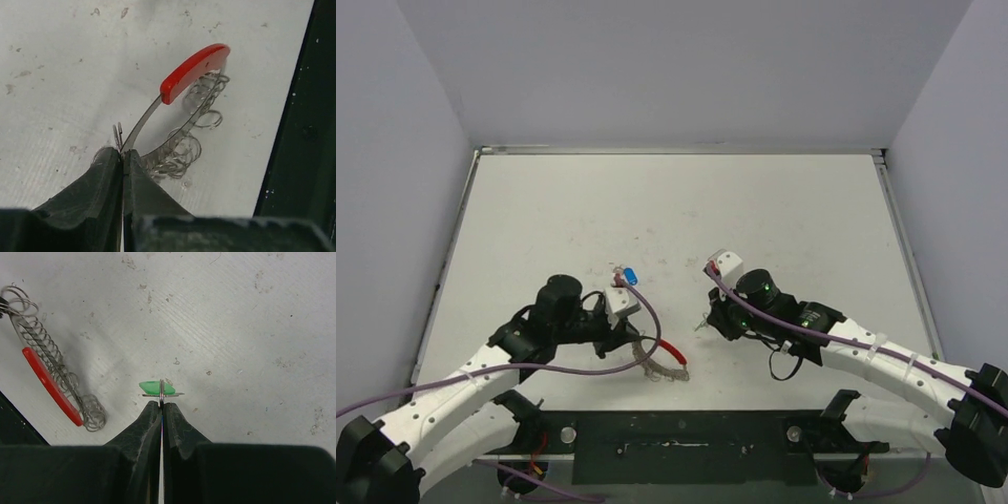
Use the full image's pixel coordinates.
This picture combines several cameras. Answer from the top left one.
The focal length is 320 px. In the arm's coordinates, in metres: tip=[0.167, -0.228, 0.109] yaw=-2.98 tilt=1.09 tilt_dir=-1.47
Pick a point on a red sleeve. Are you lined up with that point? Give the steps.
Red sleeve: at (195, 69)
Where the gripper would land if lowered straight down: (113, 166)
Gap right in the image ~ 0.038 m
Gap up in the image ~ 0.046 m
Image right, in the arm's axes = (cos(yaw), sin(yaw)) = (cos(-2.98), sin(-2.98)) = (-0.987, -0.161)
Image up, in the arm's axes = (-sin(yaw), cos(yaw)) = (0.161, -0.987)
Move = gap right * image right + gap up * image up = 0.038 * (-0.987, -0.161) + 0.046 * (0.161, -0.987) = (-0.030, -0.052) m
New position = tip + move = (0.167, -0.228) + (-0.030, -0.052) = (0.137, -0.280) m
Distance to move = sqrt((-0.030)**2 + (-0.052)**2) = 0.060 m
Lined up (within 0.02 m)? 0.060 >= 0.02, so no
